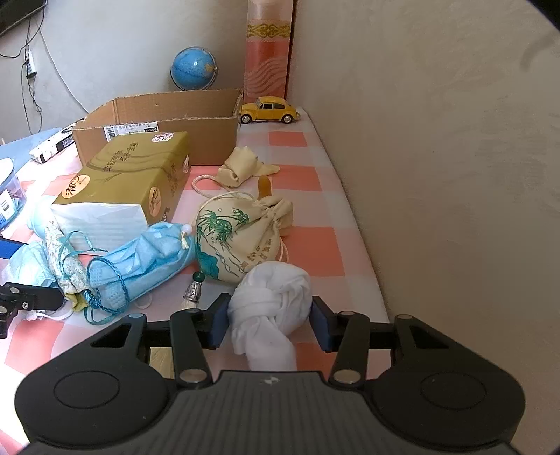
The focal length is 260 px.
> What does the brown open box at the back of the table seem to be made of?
Cardboard or wood
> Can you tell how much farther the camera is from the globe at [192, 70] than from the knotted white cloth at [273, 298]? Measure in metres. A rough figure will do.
0.75
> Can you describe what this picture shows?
A black gripper reaches over a pinkish table holding bunched-up cloths, a gold-and-white box, a brown open box, a blue globe-like ball and a yellow toy car.
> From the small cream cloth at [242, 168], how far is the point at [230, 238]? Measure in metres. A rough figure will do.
0.11
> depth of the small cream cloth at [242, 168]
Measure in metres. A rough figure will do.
0.26
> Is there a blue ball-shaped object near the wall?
Yes, there is.
